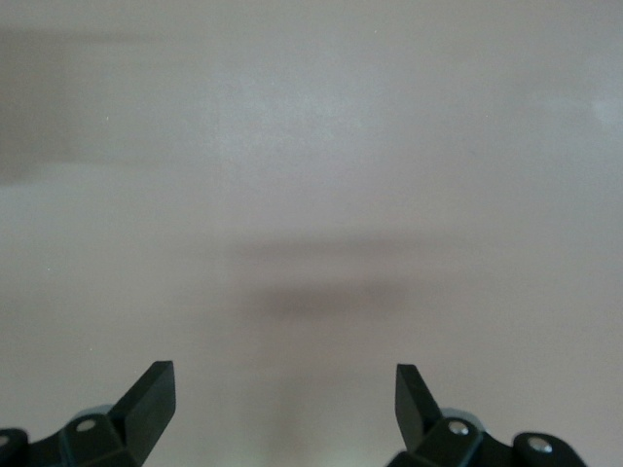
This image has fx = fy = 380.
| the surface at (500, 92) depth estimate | 21.3 in. |
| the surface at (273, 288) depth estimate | 22.7 in. |
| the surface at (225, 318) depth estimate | 23.0 in. |
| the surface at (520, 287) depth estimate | 23.1 in. |
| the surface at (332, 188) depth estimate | 21.9 in. |
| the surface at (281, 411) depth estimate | 24.0 in. |
